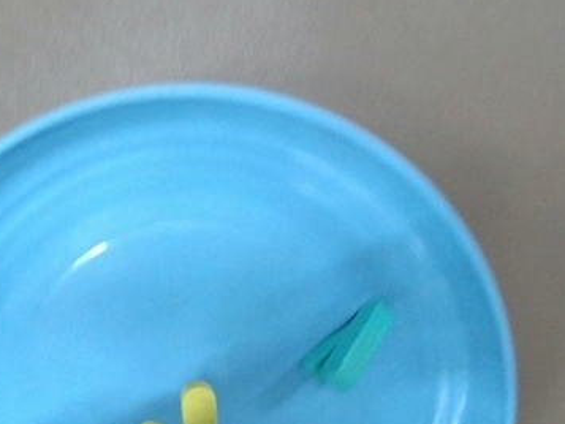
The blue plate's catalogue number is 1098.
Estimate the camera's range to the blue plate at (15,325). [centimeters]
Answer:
about 18.3 centimeters
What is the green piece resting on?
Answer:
The blue plate
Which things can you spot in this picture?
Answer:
A blue plate, a green piece, a yellow piece and a plain brownish-grey surface
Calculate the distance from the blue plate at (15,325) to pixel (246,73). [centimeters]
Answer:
about 10.8 centimeters
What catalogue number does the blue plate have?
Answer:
1098
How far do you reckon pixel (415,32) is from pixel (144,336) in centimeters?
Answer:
about 13.1 centimeters
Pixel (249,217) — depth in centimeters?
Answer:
about 19.4 centimeters
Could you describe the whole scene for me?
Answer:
A shiny round blue dish sits on a plain brownish-grey surface, with part of it cut off by the edge of the photo. A small green piece lies in it, and a yellow piece with a rounded end pokes in from the bottom of the view.
